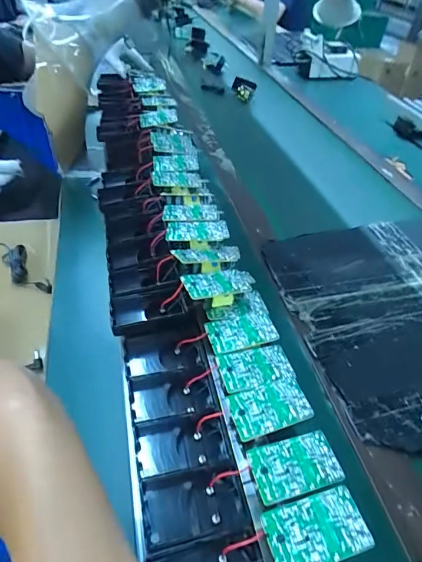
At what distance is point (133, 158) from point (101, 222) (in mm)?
114

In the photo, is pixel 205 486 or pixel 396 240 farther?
pixel 396 240

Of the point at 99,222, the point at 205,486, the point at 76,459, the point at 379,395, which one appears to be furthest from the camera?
the point at 99,222

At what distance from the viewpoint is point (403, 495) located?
35.0cm

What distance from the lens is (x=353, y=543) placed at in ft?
0.80

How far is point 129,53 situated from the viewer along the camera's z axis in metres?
0.87

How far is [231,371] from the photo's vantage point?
0.33 m

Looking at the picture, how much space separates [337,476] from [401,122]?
3.165 feet

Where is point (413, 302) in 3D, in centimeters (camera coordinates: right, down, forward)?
(27.7, 3.0, 52.5)

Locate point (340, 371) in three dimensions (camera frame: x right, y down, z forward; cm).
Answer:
(14.7, 10.3, 43.9)

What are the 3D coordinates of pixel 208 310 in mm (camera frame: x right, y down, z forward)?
(-2, 28, 375)

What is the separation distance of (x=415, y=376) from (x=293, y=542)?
0.879 feet

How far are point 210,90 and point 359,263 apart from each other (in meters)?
0.81

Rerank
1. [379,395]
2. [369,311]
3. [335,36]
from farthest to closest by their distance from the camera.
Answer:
[335,36] > [369,311] > [379,395]

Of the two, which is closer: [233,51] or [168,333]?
[168,333]

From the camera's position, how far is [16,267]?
550 millimetres

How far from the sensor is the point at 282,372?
0.34 meters

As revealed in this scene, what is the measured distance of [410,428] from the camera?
0.39 metres

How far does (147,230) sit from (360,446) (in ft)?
1.06

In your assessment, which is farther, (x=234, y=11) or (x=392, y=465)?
(x=234, y=11)

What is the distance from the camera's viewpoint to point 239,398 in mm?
315

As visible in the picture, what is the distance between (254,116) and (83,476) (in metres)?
1.09

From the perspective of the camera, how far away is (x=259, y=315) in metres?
0.38
